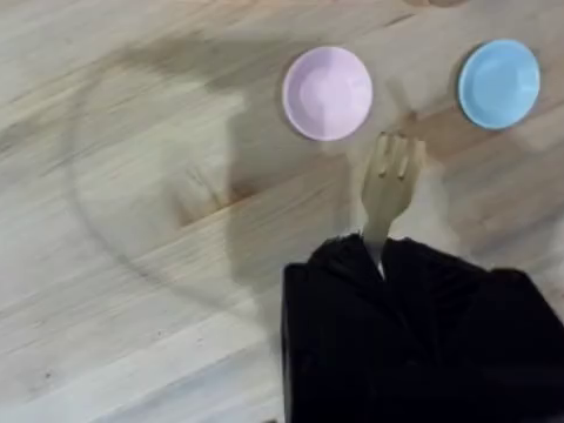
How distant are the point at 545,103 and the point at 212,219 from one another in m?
0.338

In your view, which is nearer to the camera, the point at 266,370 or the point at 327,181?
the point at 327,181

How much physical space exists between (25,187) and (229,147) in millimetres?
176

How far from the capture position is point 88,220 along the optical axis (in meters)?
0.374

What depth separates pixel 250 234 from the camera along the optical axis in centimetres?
39.9

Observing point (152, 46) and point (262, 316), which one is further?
point (262, 316)

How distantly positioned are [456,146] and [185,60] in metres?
0.262

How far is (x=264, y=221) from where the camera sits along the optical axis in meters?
0.398

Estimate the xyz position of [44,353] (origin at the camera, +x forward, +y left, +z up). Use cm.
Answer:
(39.2, 22.1, -13.1)

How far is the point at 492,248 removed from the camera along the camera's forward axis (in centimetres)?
44.1

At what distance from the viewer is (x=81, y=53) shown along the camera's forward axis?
0.347 metres

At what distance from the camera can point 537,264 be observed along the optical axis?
45.3 cm

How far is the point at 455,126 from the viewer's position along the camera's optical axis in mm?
407

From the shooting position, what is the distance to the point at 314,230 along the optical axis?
40.8cm

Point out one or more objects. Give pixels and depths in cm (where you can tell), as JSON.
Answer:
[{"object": "pink plate", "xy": [327, 94], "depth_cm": 37.9}, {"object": "fork", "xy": [390, 185]}]

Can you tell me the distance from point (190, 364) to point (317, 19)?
341mm

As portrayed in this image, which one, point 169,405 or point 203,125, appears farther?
point 169,405

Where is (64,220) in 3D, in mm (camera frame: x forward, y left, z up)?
(371, 190, -8)
